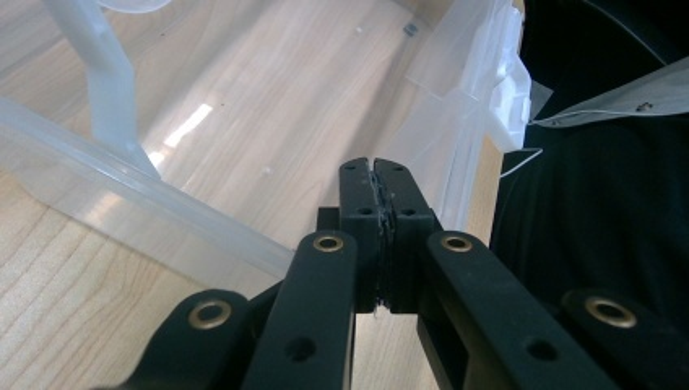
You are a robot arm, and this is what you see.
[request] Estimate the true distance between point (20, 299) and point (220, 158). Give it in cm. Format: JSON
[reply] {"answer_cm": 10.9}
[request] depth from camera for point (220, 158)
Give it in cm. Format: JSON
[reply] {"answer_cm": 20.6}
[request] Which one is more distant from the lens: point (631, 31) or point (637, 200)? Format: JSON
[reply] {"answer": "point (631, 31)"}
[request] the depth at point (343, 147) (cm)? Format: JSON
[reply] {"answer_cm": 24.1}
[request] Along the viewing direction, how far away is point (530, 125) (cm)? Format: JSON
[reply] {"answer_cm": 37.6}
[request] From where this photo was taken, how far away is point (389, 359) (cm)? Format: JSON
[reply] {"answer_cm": 18.8}
